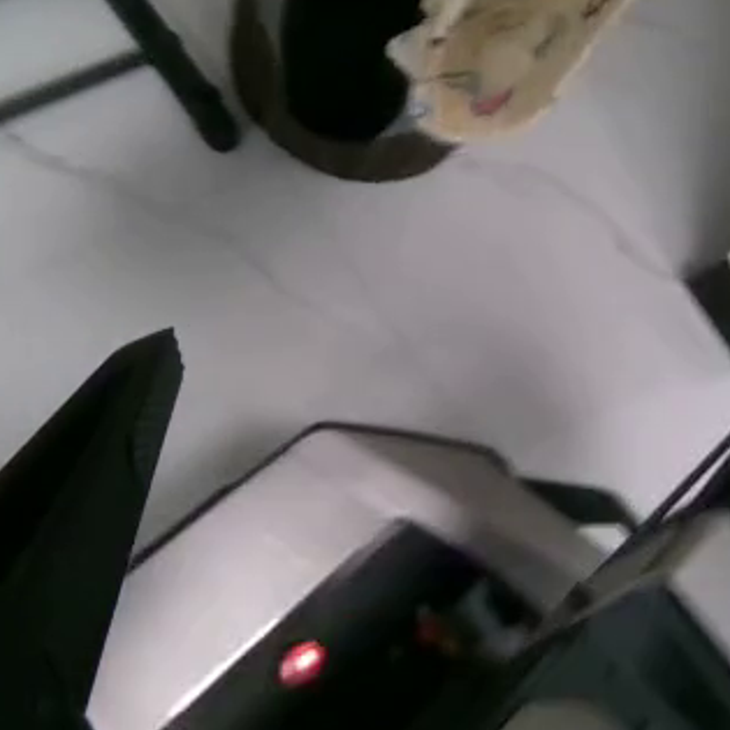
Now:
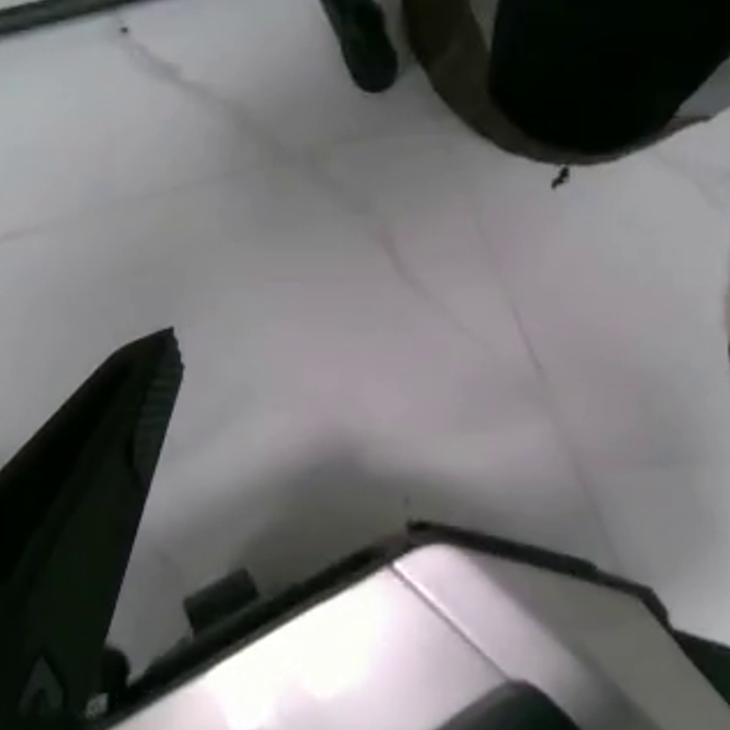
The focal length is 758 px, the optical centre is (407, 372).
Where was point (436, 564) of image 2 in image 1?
[327, 445]
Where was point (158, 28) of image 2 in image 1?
[43, 131]
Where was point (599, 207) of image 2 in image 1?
[424, 208]
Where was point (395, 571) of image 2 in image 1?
[296, 455]
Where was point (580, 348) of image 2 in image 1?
[432, 319]
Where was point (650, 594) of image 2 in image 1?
[491, 452]
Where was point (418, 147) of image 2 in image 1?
[269, 187]
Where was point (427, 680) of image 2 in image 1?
[333, 526]
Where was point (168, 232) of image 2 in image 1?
[79, 285]
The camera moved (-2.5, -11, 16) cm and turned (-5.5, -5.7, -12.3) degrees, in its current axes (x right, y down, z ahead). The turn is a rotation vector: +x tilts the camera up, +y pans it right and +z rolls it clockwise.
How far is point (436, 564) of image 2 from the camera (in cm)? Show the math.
In image 1: (327, 445)
Lens distortion: small
Without the rotation = (327, 445) rotated by (5.5, 5.7, 12.3) degrees = (397, 362)
Parallax in y = 362 − 564 = -202 px
Pixels from centre = 362 − 372 = -10 px
Depth = (focal length × move down − pixels from centre × move ahead) / parallax = (758 × (-11) − (-10) × 16) / (-202) = (-8338 − (-160)) / (-202) = -8178 / (-202) = 40.5 cm
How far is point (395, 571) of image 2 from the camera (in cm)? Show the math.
In image 1: (296, 455)
Lens distortion: small
Without the rotation = (296, 455) rotated by (5.5, 5.7, 12.3) degrees = (365, 365)
Parallax in y = 365 − 571 = -206 px
Pixels from centre = 365 − 372 = -7 px
Depth = (focal length × move down − pixels from centre × move ahead) / parallax = (758 × (-11) − (-7) × 16) / (-206) = (-8338 − (-112)) / (-206) = -8226 / (-206) = 39.9 cm
